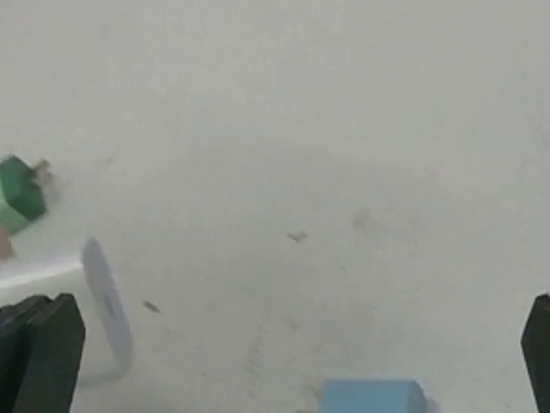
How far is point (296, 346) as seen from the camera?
411mm

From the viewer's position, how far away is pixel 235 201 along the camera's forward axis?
0.479 m

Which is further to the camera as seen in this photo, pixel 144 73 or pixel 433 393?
pixel 144 73

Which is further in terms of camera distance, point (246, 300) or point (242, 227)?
point (242, 227)

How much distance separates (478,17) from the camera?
18.99 inches

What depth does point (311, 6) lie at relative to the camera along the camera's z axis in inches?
21.59

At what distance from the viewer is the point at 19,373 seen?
12.3cm

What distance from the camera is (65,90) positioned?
23.77 inches

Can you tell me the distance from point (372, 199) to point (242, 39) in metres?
0.178

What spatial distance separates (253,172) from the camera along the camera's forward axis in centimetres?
48.7

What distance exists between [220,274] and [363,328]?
0.095 m

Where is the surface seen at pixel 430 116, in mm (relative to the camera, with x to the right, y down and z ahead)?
(89, -51, 456)

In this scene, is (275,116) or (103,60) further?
(103,60)

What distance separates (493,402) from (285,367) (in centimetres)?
10.6

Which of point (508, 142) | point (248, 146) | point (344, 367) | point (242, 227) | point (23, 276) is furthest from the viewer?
point (248, 146)

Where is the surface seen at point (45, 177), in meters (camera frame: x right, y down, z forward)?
(-0.155, -0.019, 0.559)

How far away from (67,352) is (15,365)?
0.083 ft

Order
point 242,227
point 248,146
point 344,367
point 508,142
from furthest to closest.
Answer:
1. point 248,146
2. point 242,227
3. point 508,142
4. point 344,367

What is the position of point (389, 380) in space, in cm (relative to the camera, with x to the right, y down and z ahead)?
(5.1, 7.7, 35.3)

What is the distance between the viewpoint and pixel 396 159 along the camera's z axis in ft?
1.475

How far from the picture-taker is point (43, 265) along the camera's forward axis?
23.2 cm

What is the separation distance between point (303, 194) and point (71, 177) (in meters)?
0.176

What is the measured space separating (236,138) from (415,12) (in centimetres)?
13.8
